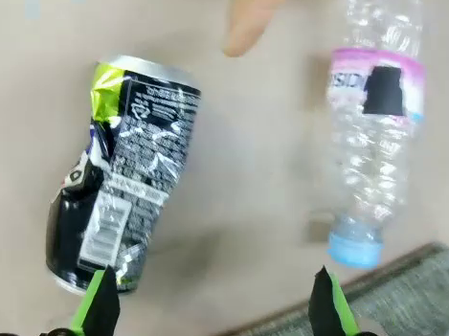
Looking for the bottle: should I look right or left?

right

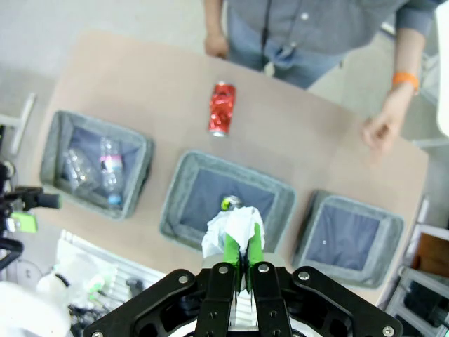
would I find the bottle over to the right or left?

left

